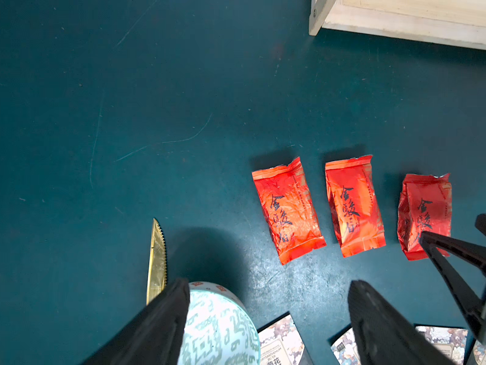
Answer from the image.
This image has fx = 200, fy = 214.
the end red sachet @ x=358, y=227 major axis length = 10.0 centimetres.
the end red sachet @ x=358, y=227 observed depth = 22.5 centimetres.
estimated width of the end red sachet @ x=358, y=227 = 5.0 centimetres.
